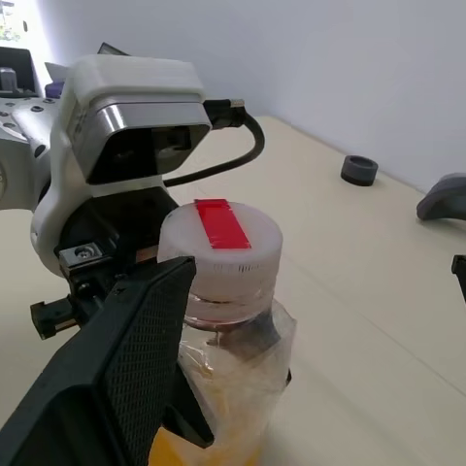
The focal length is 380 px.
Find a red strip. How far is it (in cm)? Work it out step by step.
Location: (223, 224)
Opposite edges: (205, 231), (237, 218)
Size in the image = sqrt((237 - 205)^2 + (231 - 218)^2) = 35 px
Real size ≈ 1.3 cm
Depth = focal length * real size / size in the image = 380 * 1.3 / 35 = 14.1 cm
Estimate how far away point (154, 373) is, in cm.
7.3
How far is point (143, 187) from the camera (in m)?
0.178
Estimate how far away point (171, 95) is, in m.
0.132
